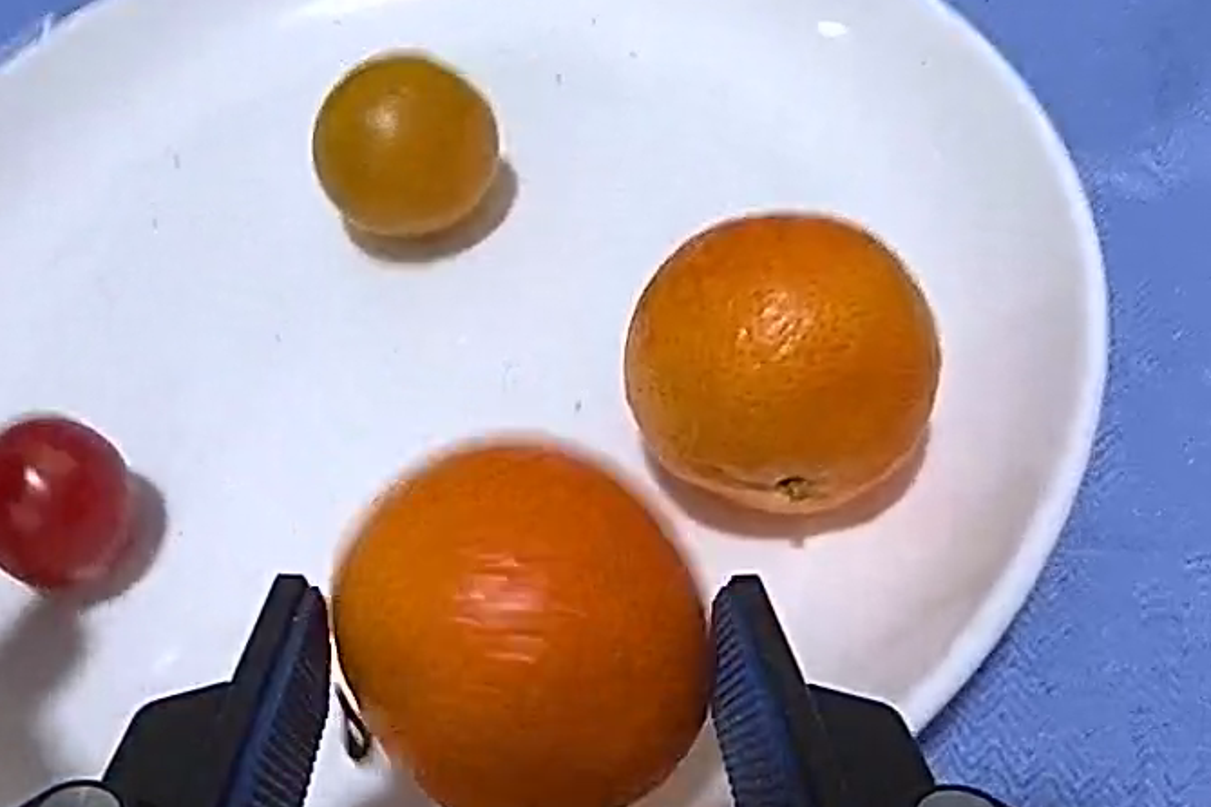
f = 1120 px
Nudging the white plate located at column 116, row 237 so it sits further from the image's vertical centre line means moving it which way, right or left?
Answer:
Left.
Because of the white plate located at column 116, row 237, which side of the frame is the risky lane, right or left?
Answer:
Left.
